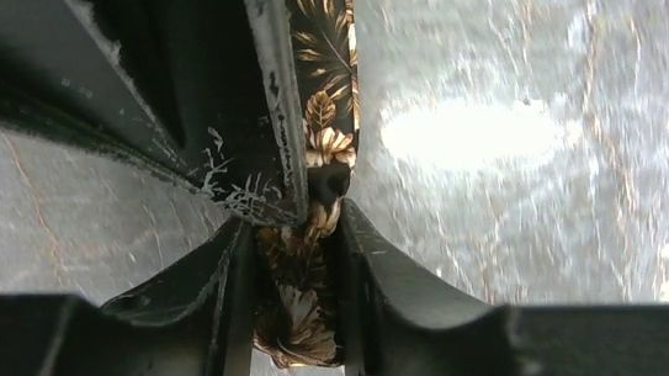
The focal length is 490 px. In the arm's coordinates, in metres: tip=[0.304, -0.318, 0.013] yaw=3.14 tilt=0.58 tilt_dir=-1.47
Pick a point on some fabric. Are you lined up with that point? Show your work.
Fabric: pixel (298, 311)
Going straight down, the gripper lands at: (298, 210)
Error right in the image ≈ 0.002 m
Error up in the image ≈ -0.012 m
Image right, in the arm's axes = (cos(yaw), sin(yaw)) = (cos(3.14), sin(3.14)) = (-1.000, 0.002)
Image up, in the arm's axes = (-sin(yaw), cos(yaw)) = (-0.002, -1.000)
Move = error right × image right + error up × image up = 0.002 × (-1.000, 0.002) + (-0.012) × (-0.002, -1.000) = (-0.002, 0.012) m
Target = tip + move = (0.304, -0.318) + (-0.002, 0.012) = (0.302, -0.306) m
Distance to move = √((-0.002)² + 0.012²) = 0.012 m
Lined up (within 0.02 m)? 0.012 < 0.02, so yes
